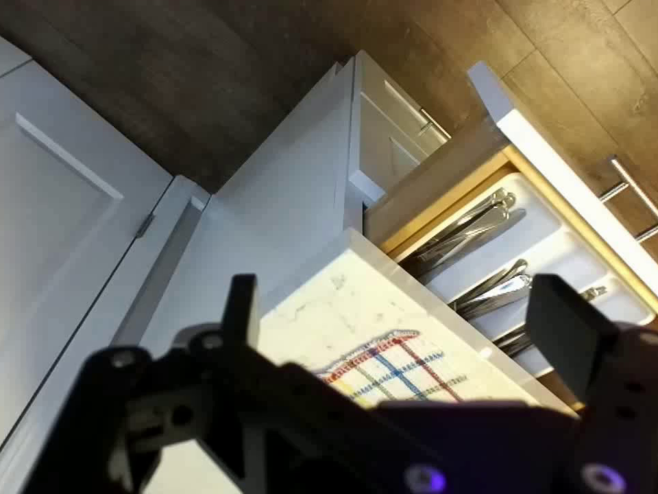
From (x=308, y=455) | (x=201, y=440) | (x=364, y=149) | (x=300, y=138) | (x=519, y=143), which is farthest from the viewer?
(x=300, y=138)

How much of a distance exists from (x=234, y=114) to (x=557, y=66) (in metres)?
0.806

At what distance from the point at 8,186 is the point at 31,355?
0.387 m

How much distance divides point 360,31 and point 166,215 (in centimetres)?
67.8

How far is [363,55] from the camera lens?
46.11 inches

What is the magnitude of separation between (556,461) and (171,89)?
138.0 centimetres

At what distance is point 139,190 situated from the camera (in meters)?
1.314

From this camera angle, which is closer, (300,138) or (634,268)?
(634,268)

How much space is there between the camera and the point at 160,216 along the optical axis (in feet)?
4.291

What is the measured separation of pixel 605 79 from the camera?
1.230 m

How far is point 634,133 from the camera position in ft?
4.256

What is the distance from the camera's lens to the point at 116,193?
1.241 m

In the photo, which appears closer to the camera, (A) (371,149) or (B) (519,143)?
(B) (519,143)

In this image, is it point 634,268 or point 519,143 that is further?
point 634,268

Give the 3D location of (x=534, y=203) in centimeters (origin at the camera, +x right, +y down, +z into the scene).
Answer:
(23.5, -5.0, 59.0)

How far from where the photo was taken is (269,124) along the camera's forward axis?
53.07 inches

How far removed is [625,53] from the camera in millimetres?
1194

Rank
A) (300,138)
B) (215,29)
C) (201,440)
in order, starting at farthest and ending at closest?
(215,29)
(300,138)
(201,440)

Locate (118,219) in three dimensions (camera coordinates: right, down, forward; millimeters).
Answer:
(-514, -68, 1203)

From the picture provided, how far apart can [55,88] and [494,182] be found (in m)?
1.230

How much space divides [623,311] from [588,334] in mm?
618

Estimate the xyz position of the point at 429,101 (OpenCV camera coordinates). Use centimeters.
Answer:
(25.2, -36.8, 128.4)

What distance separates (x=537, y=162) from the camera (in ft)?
1.511
